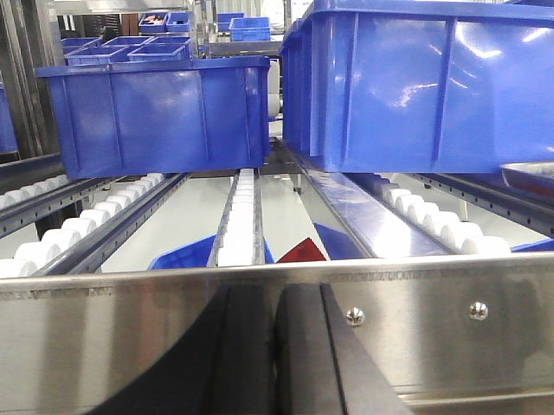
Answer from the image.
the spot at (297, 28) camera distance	23.2 in
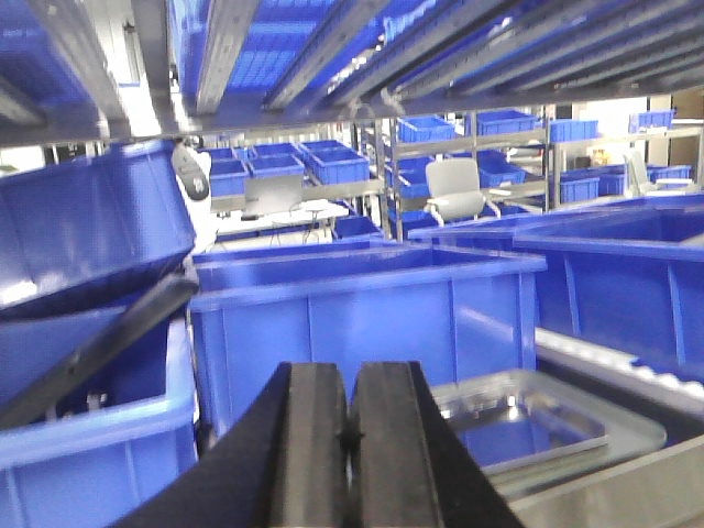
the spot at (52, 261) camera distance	29.4 in
